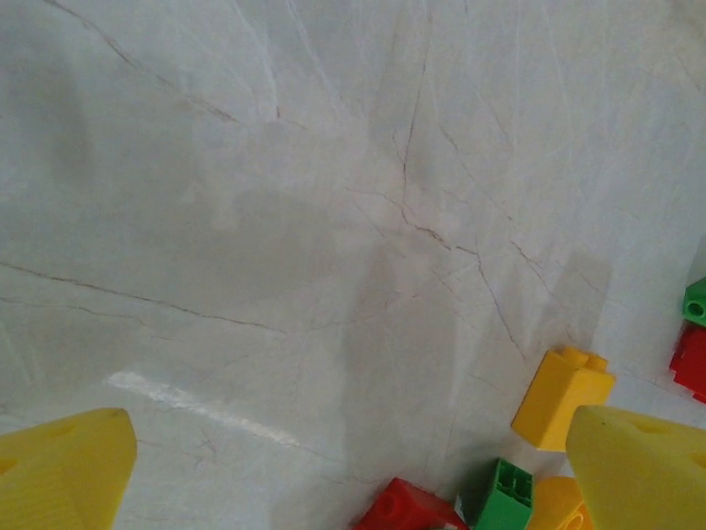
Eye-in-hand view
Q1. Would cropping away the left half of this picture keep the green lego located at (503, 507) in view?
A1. Yes.

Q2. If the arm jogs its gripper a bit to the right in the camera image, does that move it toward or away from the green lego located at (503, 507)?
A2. Toward.

